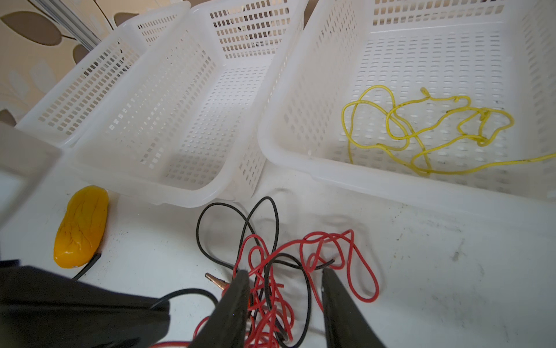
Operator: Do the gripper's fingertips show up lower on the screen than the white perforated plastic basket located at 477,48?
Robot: yes
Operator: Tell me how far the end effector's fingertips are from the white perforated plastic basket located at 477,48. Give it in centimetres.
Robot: 37.1 centimeters
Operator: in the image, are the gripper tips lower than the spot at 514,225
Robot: yes
